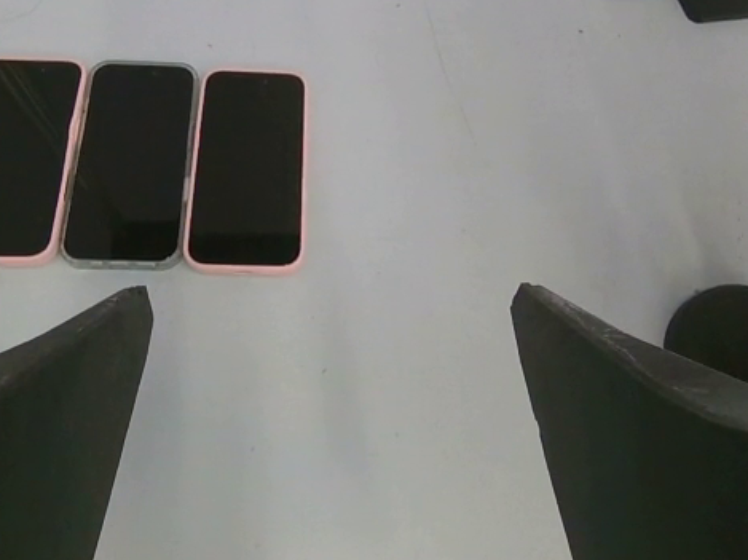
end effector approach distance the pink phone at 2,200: 7 inches
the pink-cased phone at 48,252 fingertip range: 11 inches
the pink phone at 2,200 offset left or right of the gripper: left by 8 inches
